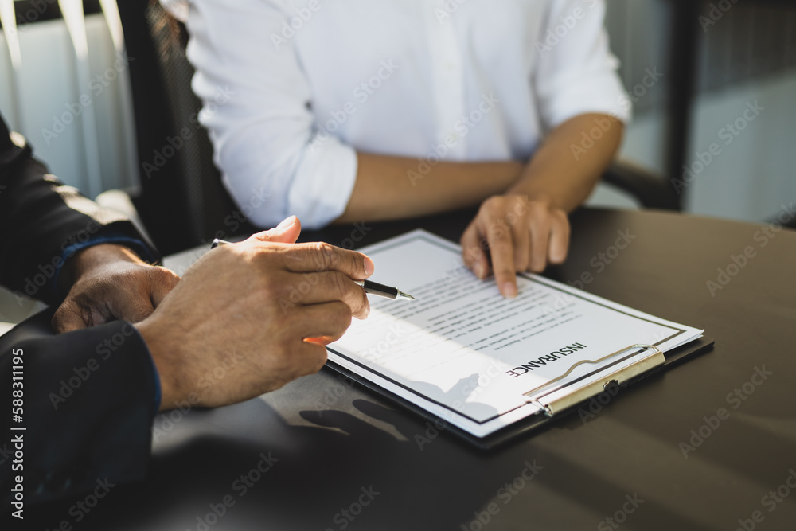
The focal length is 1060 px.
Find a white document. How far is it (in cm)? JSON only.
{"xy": [484, 335], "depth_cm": 74.9}
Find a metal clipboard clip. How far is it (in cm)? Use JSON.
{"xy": [597, 384], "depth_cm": 68.1}
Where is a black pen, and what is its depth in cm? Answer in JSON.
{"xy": [364, 284], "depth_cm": 74.0}
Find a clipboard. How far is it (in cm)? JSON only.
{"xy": [549, 387], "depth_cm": 68.4}
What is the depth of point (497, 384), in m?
0.689
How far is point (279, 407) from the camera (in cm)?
68.4
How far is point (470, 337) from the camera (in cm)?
74.7
